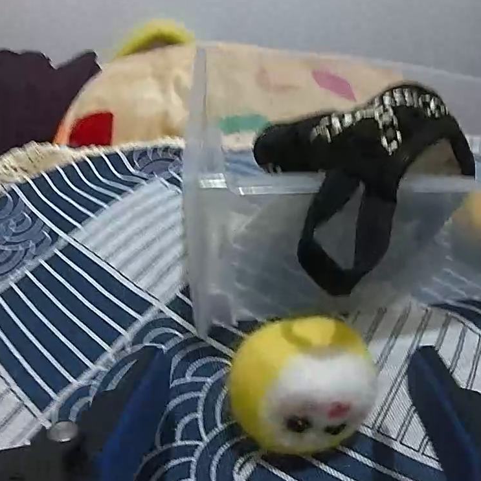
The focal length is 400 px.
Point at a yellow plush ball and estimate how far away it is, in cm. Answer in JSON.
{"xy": [303, 386], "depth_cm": 10.7}
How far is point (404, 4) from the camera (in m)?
1.357
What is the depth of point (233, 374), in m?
0.118
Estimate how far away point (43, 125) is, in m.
0.507
